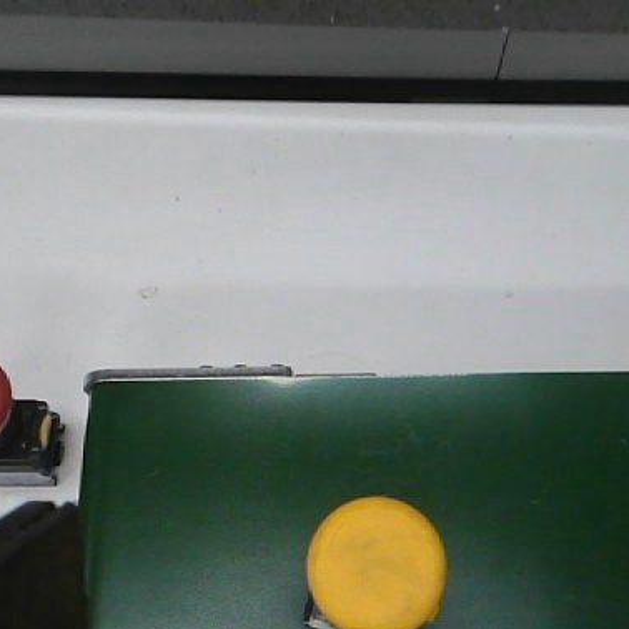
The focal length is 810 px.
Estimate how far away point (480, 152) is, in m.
0.443
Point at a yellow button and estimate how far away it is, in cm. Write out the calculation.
Location: (376, 566)
Endpoints: (308, 580), (444, 557)
Size in pixels = √((444 − 308)² + (580 − 557)²) = 138 px
Actual size ≈ 3.9 cm
Distance from the camera = focal length × actual size ÷ size in pixels = 810 × 3.9 ÷ 138 = 22.9 cm
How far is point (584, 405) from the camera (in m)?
0.315
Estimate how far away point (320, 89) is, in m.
0.450
